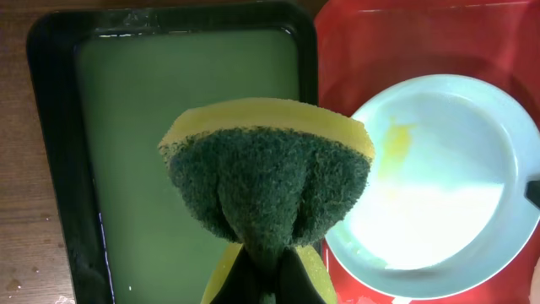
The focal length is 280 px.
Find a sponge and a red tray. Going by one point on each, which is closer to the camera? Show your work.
Sponge: at (267, 156), depth ≈ 6.8 cm
Red tray: at (392, 40), depth ≈ 21.9 cm
Compare the depths: 6.8 < 21.9
Closer: sponge
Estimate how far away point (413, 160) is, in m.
0.23
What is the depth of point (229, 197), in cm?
7.4
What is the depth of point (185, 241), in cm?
23.5
